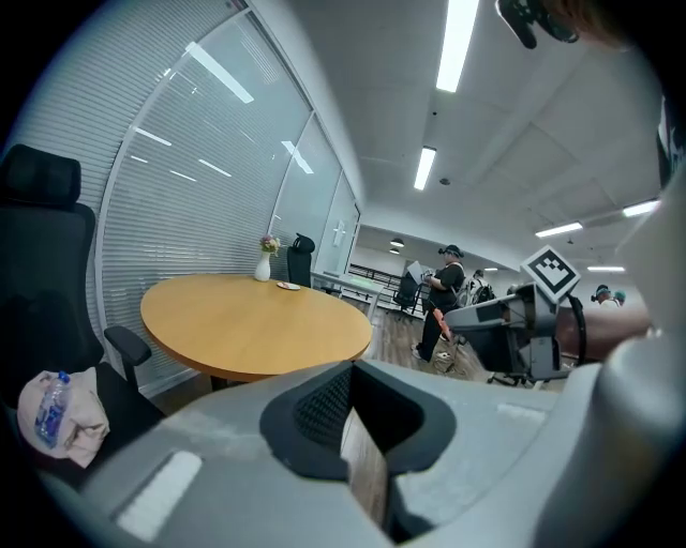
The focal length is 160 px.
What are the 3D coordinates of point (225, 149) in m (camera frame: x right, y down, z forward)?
(-0.718, -0.761, 0.687)

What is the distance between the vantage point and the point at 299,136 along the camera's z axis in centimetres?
120.7

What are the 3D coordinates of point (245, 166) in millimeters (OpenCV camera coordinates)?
(-675, -746, 873)

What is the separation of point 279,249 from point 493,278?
22.279 ft

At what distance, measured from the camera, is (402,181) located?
3816mm

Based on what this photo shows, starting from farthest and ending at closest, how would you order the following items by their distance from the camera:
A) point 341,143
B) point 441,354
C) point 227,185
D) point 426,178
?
point 426,178
point 441,354
point 341,143
point 227,185

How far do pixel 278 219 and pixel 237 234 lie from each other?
1.444ft

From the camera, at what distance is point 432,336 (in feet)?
6.73

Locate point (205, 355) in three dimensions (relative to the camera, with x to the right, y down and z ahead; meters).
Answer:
(-0.298, 0.171, 0.259)

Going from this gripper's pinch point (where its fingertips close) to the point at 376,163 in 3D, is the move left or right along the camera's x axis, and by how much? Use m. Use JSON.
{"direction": "right", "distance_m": 0.740}

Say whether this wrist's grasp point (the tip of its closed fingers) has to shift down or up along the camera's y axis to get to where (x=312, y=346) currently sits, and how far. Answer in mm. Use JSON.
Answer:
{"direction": "down", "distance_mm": 153}

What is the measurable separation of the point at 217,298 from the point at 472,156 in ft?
13.52

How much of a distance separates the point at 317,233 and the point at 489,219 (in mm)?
4698

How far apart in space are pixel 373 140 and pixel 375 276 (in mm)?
3623

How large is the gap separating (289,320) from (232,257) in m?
0.80

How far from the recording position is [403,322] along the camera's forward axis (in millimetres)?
3690

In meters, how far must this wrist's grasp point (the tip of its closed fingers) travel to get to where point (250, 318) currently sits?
0.51

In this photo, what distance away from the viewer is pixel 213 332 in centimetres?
34.7

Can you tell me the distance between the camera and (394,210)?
4090 mm

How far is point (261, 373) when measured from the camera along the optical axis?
283 millimetres

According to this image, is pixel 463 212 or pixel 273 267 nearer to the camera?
pixel 273 267

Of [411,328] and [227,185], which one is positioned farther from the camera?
[411,328]

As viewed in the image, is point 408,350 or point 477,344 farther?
point 408,350

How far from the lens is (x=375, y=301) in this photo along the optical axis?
6.633ft

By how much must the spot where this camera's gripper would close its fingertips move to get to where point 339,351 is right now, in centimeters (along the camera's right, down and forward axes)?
(-2.6, 17.1, 34.1)

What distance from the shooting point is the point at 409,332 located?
10.311 feet

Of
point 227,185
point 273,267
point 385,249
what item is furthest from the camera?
point 385,249
